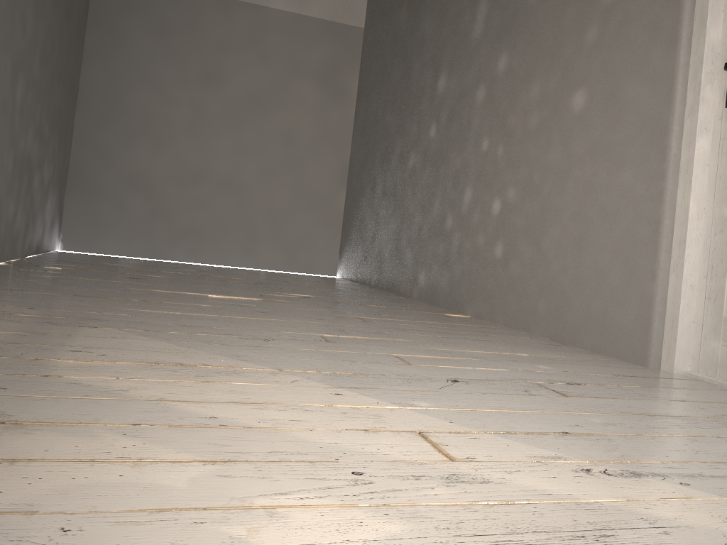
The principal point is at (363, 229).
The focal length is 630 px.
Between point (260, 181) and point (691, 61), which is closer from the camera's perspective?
point (691, 61)

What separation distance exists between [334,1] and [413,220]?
9.91ft

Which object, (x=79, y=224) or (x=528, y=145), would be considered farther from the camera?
(x=79, y=224)

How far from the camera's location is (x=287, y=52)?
20.8 feet

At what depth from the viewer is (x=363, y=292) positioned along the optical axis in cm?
467

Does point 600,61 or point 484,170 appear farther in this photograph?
point 484,170

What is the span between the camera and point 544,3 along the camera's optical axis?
3.27m

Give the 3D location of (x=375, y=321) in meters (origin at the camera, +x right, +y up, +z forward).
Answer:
(0.05, -0.42, 2.85)

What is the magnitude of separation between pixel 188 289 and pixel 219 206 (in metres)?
2.91

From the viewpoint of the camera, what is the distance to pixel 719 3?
229cm

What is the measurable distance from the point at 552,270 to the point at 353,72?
4.19 metres

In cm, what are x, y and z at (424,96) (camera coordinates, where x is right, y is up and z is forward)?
(46, 100, 473)

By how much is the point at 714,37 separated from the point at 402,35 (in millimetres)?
3375

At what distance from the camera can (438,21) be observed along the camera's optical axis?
15.2 ft

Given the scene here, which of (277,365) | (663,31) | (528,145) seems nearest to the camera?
(277,365)

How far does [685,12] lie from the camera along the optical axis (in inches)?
91.9

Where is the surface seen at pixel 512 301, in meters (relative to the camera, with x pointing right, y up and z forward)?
(0.77, -0.37, 3.23)

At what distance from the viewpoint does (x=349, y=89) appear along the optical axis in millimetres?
6551

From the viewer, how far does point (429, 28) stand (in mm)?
4777

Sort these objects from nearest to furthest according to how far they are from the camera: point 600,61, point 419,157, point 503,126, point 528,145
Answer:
point 600,61
point 528,145
point 503,126
point 419,157

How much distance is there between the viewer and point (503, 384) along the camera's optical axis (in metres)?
1.68

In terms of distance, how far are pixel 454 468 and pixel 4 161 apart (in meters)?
3.43

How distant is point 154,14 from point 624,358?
17.4 ft
